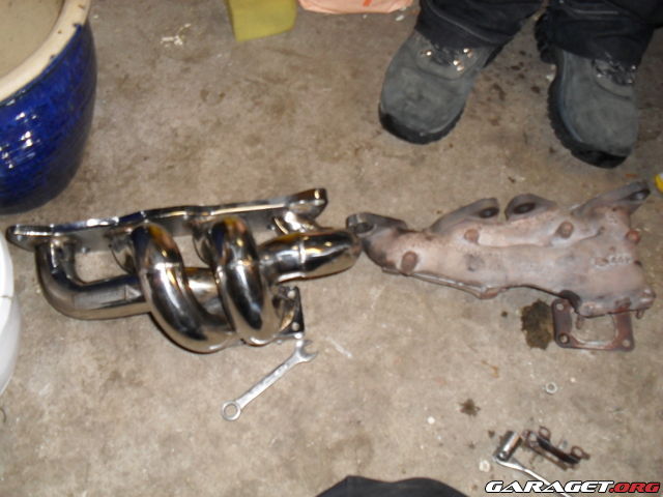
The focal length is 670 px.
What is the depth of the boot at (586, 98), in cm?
104.4
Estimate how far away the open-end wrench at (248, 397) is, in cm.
88.7
